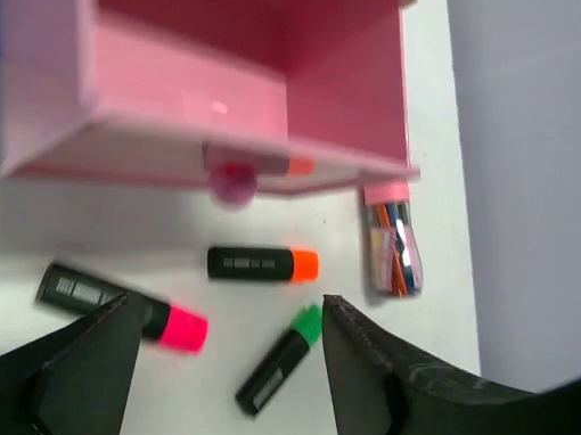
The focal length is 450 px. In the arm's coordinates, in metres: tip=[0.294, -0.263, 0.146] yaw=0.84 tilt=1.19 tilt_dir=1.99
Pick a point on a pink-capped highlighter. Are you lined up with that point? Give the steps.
Pink-capped highlighter: pixel (81, 289)
Going straight down, the gripper lands at: (71, 306)
Offset right in the picture ≈ 0.004 m
Offset up in the picture ≈ 0.009 m
Picture right, in the arm's axes = (cos(yaw), sin(yaw)) = (cos(0.84), sin(0.84)) = (0.667, 0.745)
Picture up, in the arm's axes = (-sin(yaw), cos(yaw)) = (-0.745, 0.667)
Move = offset right · picture right + offset up · picture up = 0.004 · (0.667, 0.745) + 0.009 · (-0.745, 0.667) = (-0.004, 0.009) m
Target = tip + move = (0.294, -0.263) + (-0.004, 0.009) = (0.290, -0.254) m
Length of the move = √((-0.004)² + 0.009²) = 0.010 m
Lined up (within 0.02 m)? 0.010 < 0.02, so yes
